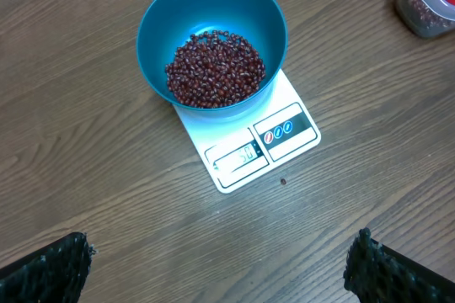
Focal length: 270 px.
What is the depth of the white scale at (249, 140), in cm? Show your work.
Actual span ≈ 15.1 cm
Edges: (198, 151), (299, 98)
Span in the image = √((299 - 198)² + (151 - 98)²) = 114 px
Depth = focal length × actual span / span in the image = 270 × 15.1 / 114 = 35.8 cm
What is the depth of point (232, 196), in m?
0.366
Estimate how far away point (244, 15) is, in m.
0.349
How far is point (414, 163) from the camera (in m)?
0.357
